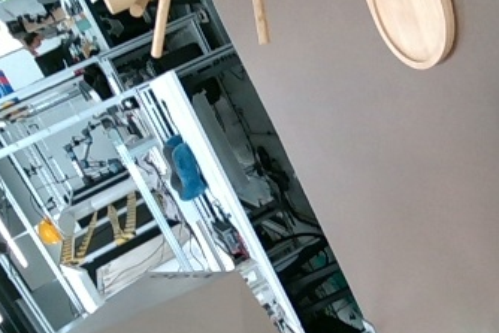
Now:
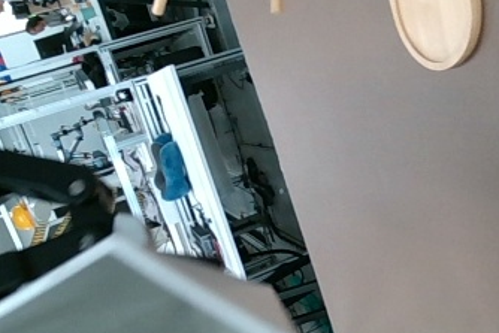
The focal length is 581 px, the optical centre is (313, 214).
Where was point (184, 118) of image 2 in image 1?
[191, 119]
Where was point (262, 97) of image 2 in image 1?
[262, 98]
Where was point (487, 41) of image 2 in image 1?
[463, 40]
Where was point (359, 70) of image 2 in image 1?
[350, 70]
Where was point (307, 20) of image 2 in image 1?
[295, 25]
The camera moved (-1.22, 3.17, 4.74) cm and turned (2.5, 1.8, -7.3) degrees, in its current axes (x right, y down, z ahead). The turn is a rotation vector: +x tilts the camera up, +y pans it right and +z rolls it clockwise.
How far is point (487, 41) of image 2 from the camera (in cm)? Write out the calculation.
In image 1: (463, 40)
Lens distortion: small
Without the rotation = (463, 40) rotated by (-2.5, -1.8, 7.3) degrees = (461, 87)
Parallax in y = 87 - 41 = 46 px
Pixels from centre = 87 - 214 = -127 px
Depth = (focal length × move down - pixels from centre × move ahead) / parallax = (581 × 3.17 - (-127) × 4.74) / 46 = (1841.77 - (-601.98)) / 46 = 2443.75 / 46 = 53.1 cm
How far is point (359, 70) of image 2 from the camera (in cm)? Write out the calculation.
In image 1: (350, 70)
Lens distortion: small
Without the rotation = (350, 70) rotated by (-2.5, -1.8, 7.3) degrees = (348, 101)
Parallax in y = 101 - 70 = 31 px
Pixels from centre = 101 - 214 = -113 px
Depth = (focal length × move down - pixels from centre × move ahead) / parallax = (581 × 3.17 - (-113) × 4.74) / 31 = (1841.77 - (-535.62)) / 31 = 2377.39 / 31 = 76.7 cm
